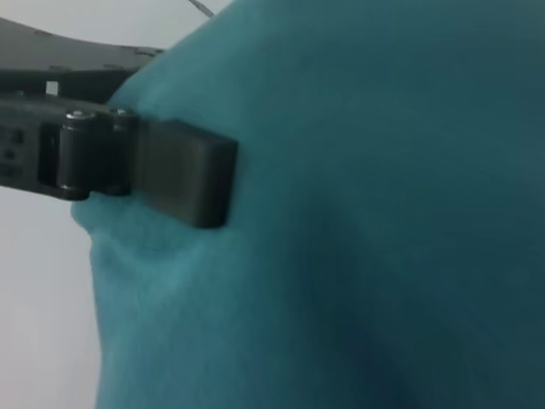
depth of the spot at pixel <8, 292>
The camera is 26.6 inches from the spot at pixel <8, 292>.
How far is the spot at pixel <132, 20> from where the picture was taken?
26.2 inches from the camera.
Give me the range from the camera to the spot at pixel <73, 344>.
27.4 inches, roughly.
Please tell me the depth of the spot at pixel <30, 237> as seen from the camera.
About 26.5 inches from the camera.
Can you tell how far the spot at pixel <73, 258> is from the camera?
Around 27.0 inches.
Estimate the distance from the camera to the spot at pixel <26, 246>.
About 26.5 inches from the camera.
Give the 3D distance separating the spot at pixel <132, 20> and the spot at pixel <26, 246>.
About 8.3 inches.
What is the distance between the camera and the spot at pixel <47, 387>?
27.4 inches, roughly.
